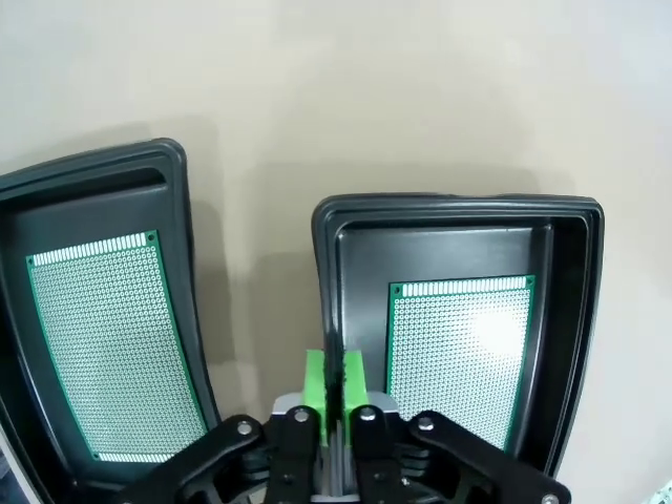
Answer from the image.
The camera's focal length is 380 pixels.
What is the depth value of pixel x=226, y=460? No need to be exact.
3 in
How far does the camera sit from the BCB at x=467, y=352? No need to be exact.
7 in
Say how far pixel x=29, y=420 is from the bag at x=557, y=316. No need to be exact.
Not in this picture
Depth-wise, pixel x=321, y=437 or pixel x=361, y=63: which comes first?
Pixel x=321, y=437
